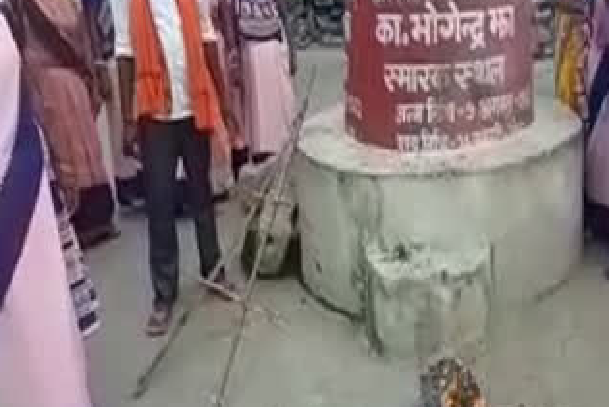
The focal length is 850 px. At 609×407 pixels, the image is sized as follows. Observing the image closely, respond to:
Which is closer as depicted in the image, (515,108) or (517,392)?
(517,392)

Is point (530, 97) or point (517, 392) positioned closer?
point (517, 392)

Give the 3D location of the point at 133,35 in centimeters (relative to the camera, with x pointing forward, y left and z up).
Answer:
(384, 70, 71)

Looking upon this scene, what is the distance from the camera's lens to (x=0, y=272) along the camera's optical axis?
2759mm

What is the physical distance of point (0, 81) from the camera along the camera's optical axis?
9.01 ft

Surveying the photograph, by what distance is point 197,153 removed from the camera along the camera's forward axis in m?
4.10

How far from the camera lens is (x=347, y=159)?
13.2 feet

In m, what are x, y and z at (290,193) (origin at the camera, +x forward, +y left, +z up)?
(4.72, 0.06, 0.05)

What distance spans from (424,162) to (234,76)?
9.19ft

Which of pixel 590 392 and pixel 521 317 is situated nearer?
pixel 590 392

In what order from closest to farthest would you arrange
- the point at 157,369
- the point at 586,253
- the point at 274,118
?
1. the point at 157,369
2. the point at 586,253
3. the point at 274,118

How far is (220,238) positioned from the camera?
5.37m

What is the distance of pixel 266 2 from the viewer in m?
6.69

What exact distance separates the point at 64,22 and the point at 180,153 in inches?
57.0

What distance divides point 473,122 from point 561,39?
2.82 m

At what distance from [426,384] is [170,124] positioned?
68.1 inches

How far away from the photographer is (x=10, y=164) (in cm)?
277

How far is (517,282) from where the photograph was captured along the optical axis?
3.98 metres

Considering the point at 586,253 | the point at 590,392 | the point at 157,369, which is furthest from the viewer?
the point at 586,253

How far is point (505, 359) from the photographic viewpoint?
3569mm

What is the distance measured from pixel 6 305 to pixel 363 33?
2.04 m

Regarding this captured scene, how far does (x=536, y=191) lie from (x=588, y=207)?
37.6 inches

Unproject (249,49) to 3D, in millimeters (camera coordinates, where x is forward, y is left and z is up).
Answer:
(6525, 381, 1143)
